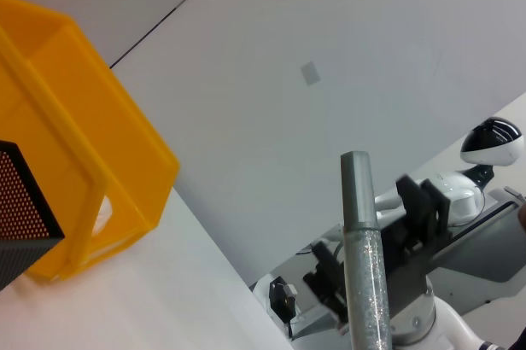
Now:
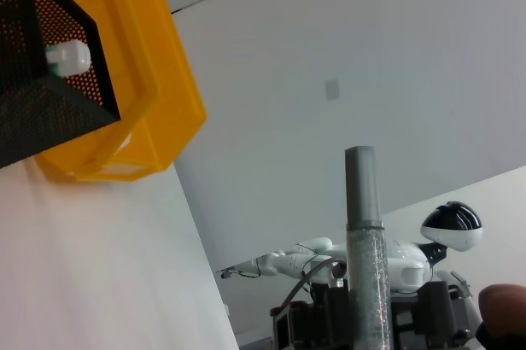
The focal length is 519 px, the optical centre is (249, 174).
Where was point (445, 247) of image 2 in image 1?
[490, 166]
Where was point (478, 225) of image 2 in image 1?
[518, 134]
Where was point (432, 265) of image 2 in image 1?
[482, 188]
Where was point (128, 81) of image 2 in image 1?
[76, 175]
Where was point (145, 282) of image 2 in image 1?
[174, 336]
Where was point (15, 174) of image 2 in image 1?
[3, 298]
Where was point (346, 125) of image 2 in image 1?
[334, 105]
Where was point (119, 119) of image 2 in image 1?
[63, 236]
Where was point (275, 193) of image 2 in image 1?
[286, 192]
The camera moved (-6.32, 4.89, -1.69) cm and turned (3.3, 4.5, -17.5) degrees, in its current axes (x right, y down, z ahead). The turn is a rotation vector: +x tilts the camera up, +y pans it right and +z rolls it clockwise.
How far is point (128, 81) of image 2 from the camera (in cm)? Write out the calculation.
In image 1: (76, 175)
Lens distortion: small
With the camera's turn undone = (76, 175) rotated by (-3.3, -4.5, 17.5) degrees = (34, 145)
Parallax in x = 34 - 128 = -94 px
Pixels from centre = 34 - 249 = -215 px
Depth = (focal length * move right - pixels from centre * move ahead) / parallax = (519 * (-6.32) - (-215) * (-1.69)) / (-94) = (-3280.08 - 363.35) / (-94) = -3643.43 / (-94) = 38.8 cm
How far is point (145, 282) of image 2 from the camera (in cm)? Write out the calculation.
In image 1: (174, 336)
Lens distortion: small
With the camera's turn undone = (174, 336) rotated by (-3.3, -4.5, 17.5) degrees = (79, 335)
Parallax in x = 79 - 145 = -66 px
Pixels from centre = 79 - 249 = -170 px
Depth = (focal length * move right - pixels from centre * move ahead) / parallax = (519 * (-6.32) - (-170) * (-1.69)) / (-66) = (-3280.08 - 287.3) / (-66) = -3567.38 / (-66) = 54.1 cm
